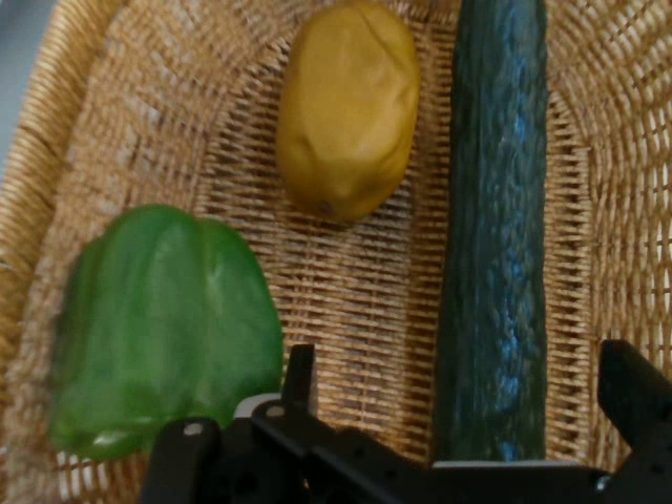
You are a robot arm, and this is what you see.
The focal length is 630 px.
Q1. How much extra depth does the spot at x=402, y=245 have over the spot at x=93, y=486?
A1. Taking the spot at x=93, y=486 as the reference, the spot at x=402, y=245 is farther away by 5.0 cm.

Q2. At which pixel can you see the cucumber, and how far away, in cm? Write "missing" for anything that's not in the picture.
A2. x=497, y=231, 22.7 cm

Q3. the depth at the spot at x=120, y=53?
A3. Looking through the camera, the spot at x=120, y=53 is about 25.7 cm away.

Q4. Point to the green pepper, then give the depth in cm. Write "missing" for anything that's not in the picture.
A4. x=168, y=324, 19.0 cm

